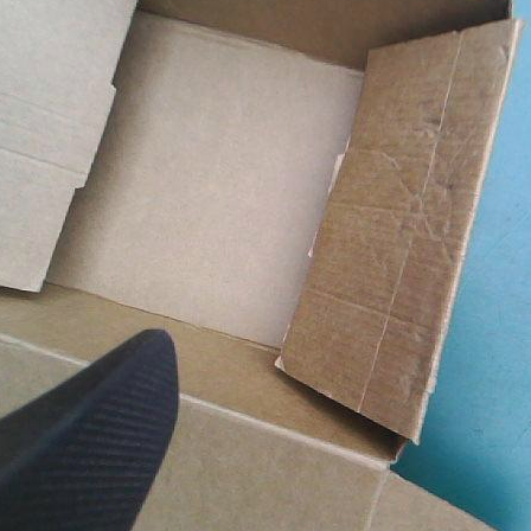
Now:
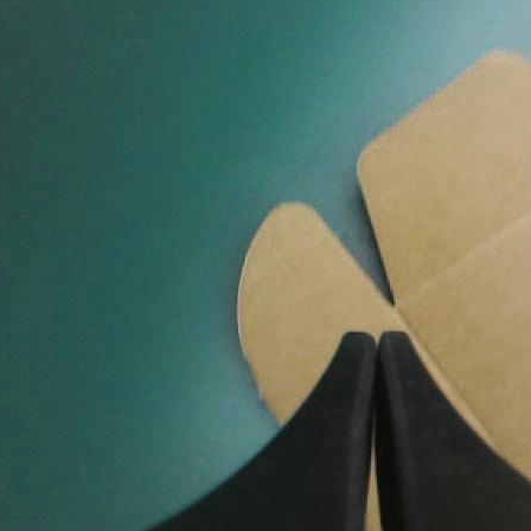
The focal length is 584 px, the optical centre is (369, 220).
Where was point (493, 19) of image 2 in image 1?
out of view
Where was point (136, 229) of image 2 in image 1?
hidden
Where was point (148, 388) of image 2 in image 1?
out of view
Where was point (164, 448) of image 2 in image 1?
out of view
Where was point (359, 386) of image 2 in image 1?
on the gripper
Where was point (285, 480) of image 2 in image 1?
on the gripper
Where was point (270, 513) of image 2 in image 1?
on the gripper
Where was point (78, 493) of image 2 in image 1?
out of view
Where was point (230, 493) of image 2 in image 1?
on the gripper
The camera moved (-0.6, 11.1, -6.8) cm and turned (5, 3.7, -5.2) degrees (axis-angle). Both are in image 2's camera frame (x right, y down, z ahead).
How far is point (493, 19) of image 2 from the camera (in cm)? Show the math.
In image 1: out of view, so can't triangulate
Estimated depth ≈ 44.7 cm
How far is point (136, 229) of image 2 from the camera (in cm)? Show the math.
In image 1: hidden, so can't triangulate
Estimated depth ≈ 39.3 cm
